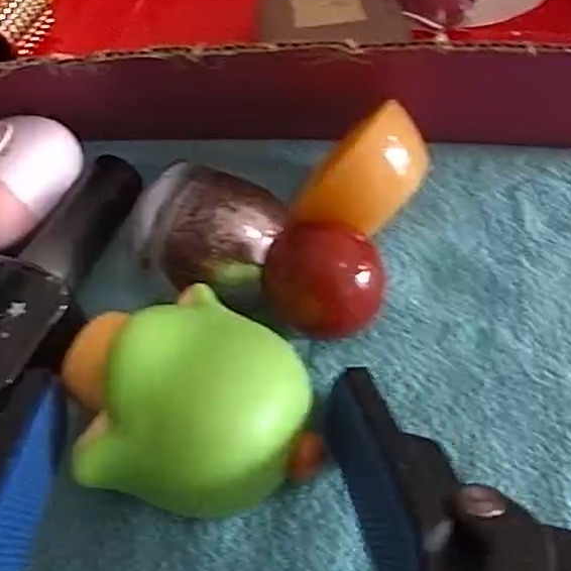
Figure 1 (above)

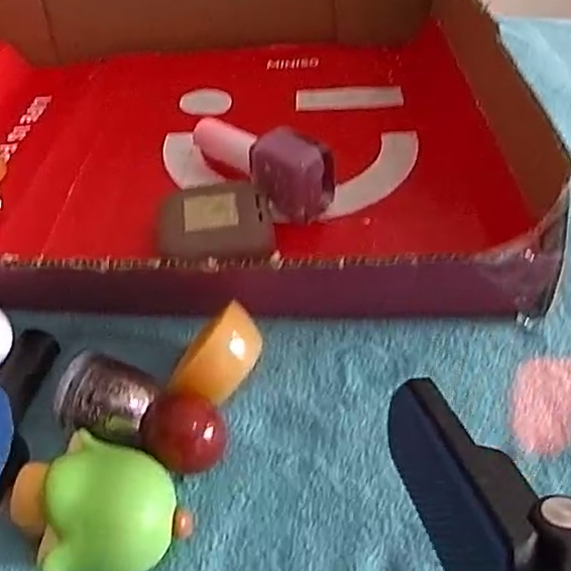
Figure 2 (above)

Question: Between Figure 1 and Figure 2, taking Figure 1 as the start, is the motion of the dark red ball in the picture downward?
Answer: yes

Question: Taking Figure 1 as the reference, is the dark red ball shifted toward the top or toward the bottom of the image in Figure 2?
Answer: toward the bottom

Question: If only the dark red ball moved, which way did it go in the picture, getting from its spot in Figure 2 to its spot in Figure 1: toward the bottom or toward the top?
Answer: toward the top

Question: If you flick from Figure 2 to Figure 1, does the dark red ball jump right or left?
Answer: right

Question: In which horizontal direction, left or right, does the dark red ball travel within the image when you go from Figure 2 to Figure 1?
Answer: right

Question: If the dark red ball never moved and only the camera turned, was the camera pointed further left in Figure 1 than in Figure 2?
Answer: yes

